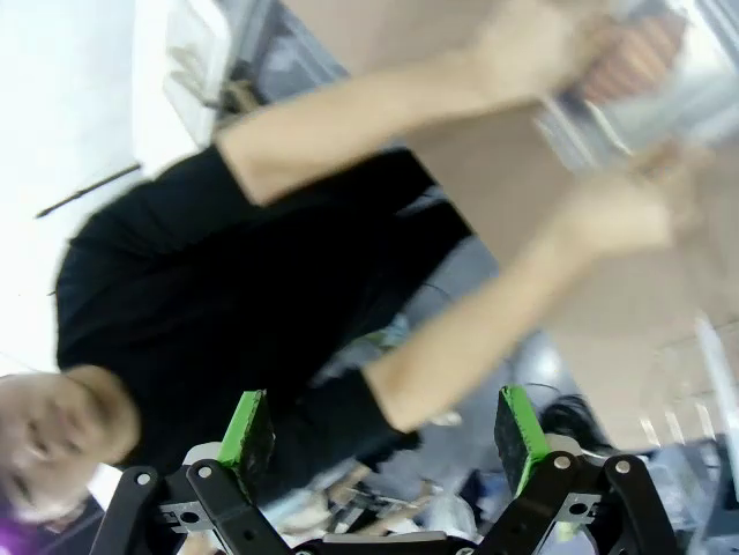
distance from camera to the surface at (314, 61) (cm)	180
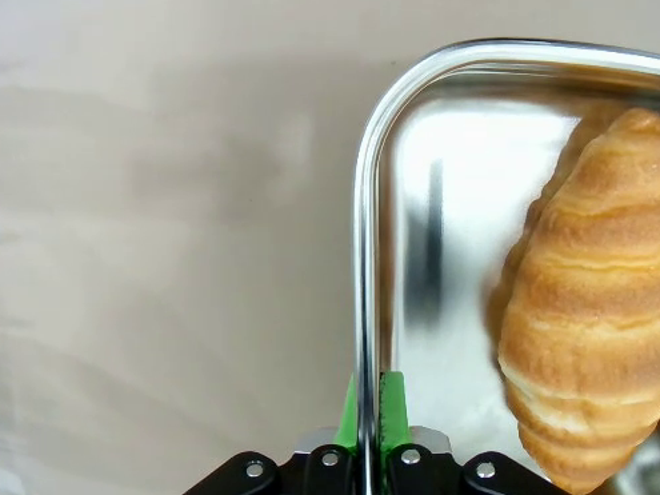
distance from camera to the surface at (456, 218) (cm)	16
